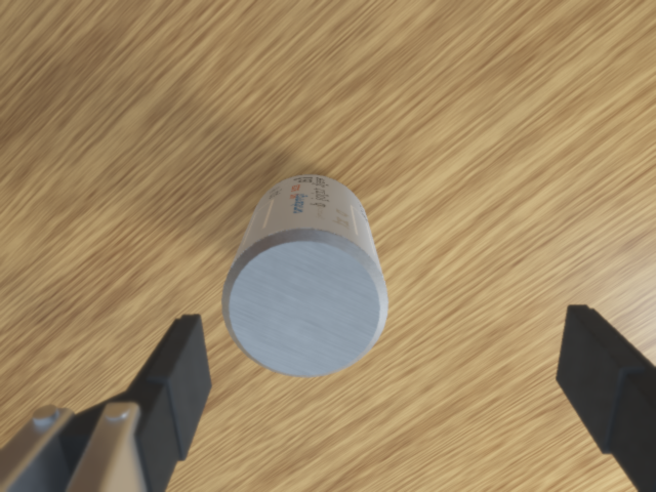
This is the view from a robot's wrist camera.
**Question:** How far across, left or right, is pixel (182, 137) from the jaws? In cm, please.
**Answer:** Left by 11 cm.

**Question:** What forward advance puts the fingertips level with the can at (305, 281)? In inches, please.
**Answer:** 3 in.

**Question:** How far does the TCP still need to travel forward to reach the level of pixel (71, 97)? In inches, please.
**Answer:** 7 in.

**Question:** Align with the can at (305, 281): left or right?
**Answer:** Left.

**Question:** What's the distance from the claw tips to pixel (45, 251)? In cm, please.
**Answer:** 27 cm.

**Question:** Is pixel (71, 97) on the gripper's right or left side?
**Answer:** Left.

